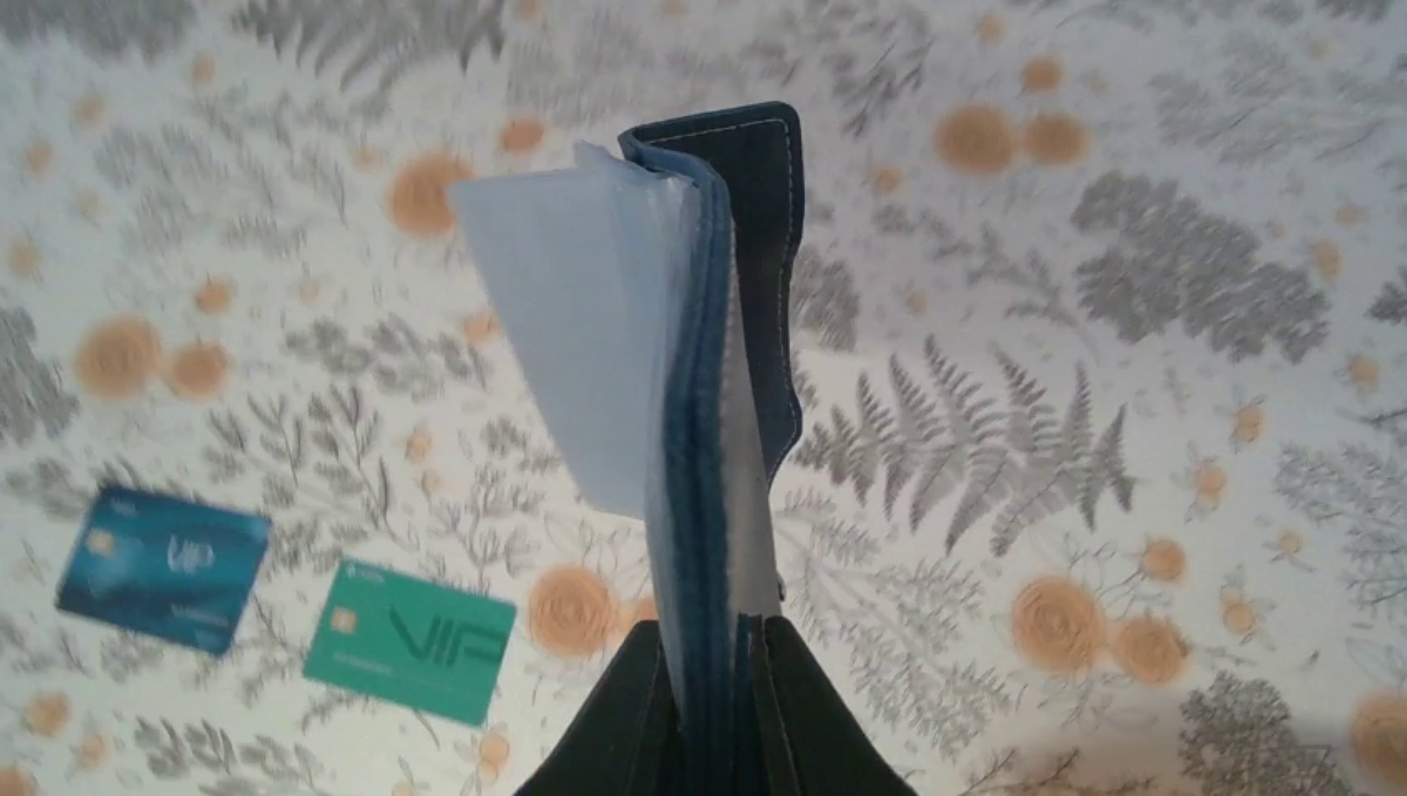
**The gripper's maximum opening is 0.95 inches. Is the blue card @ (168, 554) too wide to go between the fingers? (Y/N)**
Y.

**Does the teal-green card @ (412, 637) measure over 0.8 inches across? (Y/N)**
Y.

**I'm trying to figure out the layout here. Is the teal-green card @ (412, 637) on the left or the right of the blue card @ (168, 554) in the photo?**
right

